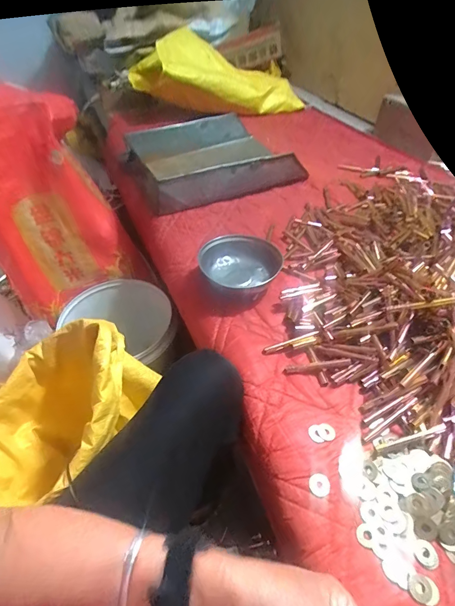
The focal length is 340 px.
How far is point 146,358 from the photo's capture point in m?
0.747

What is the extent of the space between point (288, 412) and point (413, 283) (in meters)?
0.276

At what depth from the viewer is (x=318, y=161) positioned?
3.076 feet

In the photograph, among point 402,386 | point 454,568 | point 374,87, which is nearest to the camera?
point 454,568

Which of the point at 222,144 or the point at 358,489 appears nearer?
the point at 358,489

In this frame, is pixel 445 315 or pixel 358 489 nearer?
pixel 358 489

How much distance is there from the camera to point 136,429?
42.8 cm

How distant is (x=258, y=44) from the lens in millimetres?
1375

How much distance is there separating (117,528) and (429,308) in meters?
0.450

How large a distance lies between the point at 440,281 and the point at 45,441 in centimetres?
73.3

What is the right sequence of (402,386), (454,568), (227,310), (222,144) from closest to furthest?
(454,568), (402,386), (227,310), (222,144)

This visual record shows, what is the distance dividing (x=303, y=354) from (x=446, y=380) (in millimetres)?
184

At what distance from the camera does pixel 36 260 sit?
0.820 m

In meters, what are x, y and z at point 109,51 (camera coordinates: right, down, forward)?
(-0.383, -0.819, 1.142)

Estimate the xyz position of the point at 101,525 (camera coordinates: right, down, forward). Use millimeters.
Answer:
(-104, 184, 278)

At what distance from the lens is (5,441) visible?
0.587 m

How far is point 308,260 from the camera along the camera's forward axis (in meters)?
0.634

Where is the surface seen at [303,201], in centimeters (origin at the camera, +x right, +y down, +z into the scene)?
(18.7, -25.1, 85.0)

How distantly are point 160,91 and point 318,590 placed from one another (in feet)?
4.059

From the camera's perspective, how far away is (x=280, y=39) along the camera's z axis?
55.99 inches

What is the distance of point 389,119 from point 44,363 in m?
1.187

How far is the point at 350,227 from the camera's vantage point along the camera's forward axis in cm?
72.0
